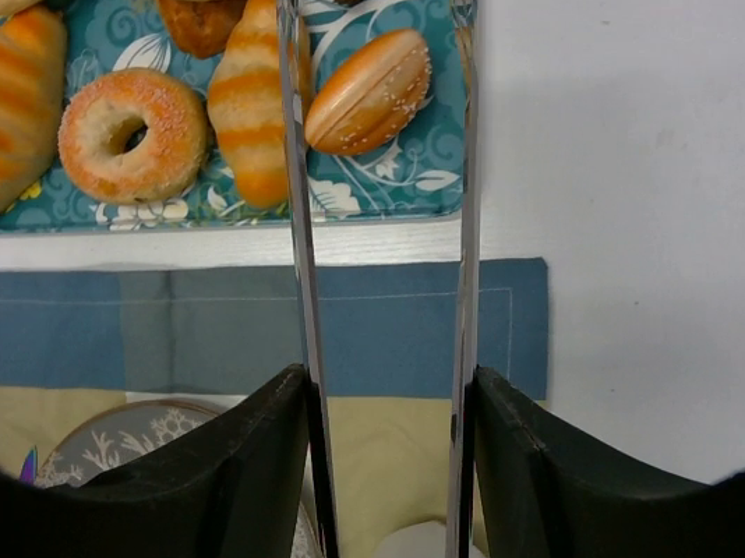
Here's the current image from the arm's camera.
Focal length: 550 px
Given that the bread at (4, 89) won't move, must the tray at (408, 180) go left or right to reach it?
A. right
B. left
B.
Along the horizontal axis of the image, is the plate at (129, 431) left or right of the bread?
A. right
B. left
A.
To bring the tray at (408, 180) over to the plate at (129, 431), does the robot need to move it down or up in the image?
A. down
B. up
A.
